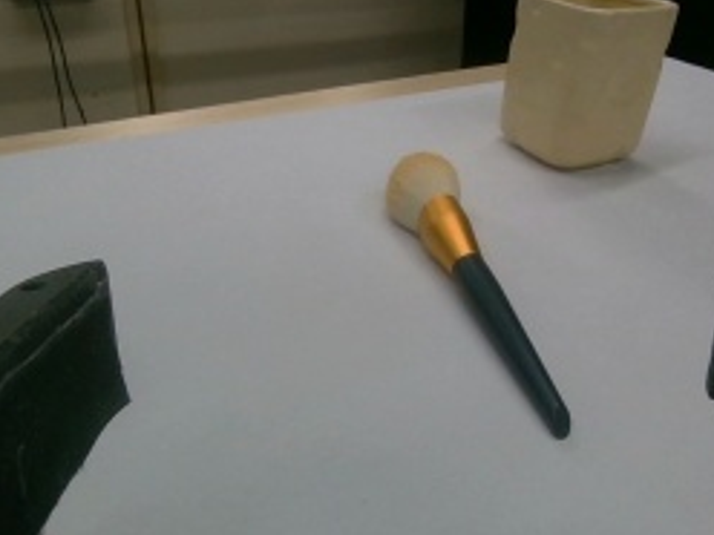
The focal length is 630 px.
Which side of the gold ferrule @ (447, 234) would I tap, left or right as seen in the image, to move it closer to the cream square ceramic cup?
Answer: left
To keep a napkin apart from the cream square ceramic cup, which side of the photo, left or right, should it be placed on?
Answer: left
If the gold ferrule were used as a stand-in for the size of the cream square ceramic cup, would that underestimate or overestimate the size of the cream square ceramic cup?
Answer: underestimate
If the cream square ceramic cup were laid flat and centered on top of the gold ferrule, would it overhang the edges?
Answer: yes
